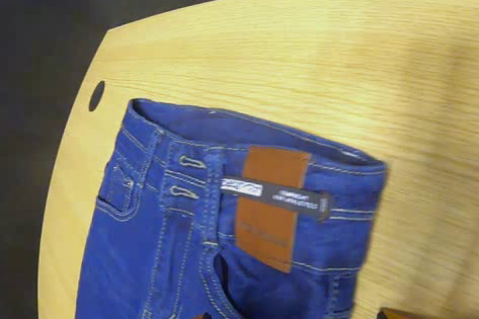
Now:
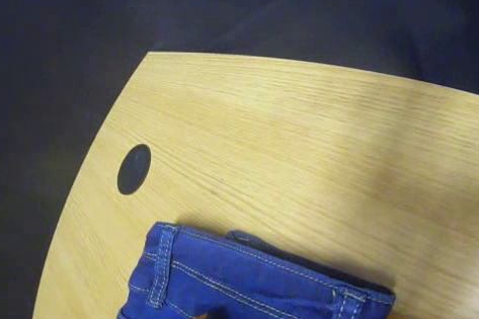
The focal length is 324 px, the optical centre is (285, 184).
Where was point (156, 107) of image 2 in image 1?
[111, 61]
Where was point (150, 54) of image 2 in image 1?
[109, 31]
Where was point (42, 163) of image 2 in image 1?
[44, 112]
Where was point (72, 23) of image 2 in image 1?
[53, 21]
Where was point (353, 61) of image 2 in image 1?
hidden
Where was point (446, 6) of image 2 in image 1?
out of view
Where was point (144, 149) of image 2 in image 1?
[105, 85]
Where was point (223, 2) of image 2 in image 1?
out of view
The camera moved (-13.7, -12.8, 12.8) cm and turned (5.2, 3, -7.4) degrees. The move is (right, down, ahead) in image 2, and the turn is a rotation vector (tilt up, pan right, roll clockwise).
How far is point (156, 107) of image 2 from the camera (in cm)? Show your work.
In image 1: (111, 61)
Lens distortion: too large to triangulate
Depth by eye ≈ 29.8 cm
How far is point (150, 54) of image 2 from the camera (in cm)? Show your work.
In image 1: (109, 31)
Lens distortion: too large to triangulate
Depth by eye ≈ 35.2 cm
